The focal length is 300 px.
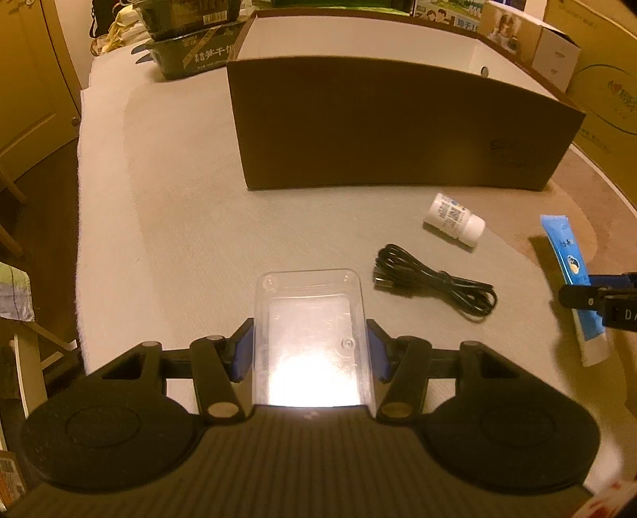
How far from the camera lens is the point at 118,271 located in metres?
0.20

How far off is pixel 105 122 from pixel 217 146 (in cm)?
24.7

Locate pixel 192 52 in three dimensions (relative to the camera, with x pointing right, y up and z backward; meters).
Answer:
(-0.201, 0.338, -0.390)

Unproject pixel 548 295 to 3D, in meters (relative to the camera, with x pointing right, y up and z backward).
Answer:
(0.207, -0.037, -0.195)

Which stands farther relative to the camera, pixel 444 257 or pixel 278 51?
pixel 278 51

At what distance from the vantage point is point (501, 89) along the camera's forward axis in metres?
0.17

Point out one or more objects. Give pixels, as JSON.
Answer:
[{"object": "clear plastic case", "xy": [313, 327]}]

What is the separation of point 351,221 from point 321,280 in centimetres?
10.6

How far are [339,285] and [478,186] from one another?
218 millimetres

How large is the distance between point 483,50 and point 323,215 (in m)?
0.38

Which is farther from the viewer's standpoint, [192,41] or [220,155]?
[192,41]

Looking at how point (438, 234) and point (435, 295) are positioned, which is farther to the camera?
point (438, 234)

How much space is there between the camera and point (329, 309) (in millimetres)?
128

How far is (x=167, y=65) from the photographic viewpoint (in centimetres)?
39.5

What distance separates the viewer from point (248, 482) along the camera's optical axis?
40mm

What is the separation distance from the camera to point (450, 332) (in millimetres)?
181

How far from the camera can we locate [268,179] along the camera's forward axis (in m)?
0.24

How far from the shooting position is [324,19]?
0.31 meters
